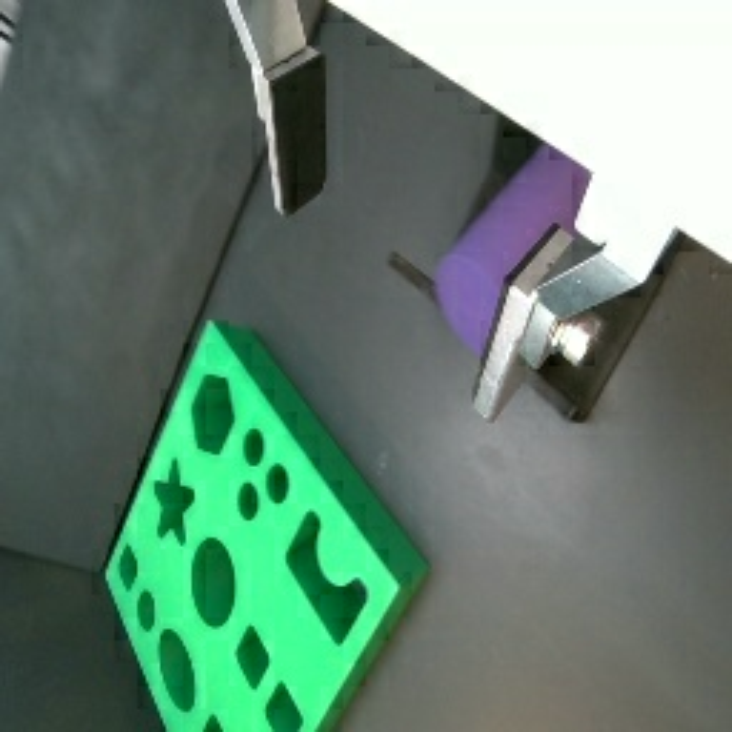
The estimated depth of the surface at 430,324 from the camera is 33 centimetres.
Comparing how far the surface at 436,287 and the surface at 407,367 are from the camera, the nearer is the surface at 436,287.
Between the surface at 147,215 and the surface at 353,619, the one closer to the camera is the surface at 353,619.
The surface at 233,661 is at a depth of 34 centimetres.
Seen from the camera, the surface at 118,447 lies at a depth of 48 centimetres.
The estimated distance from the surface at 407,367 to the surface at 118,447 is 33 centimetres.
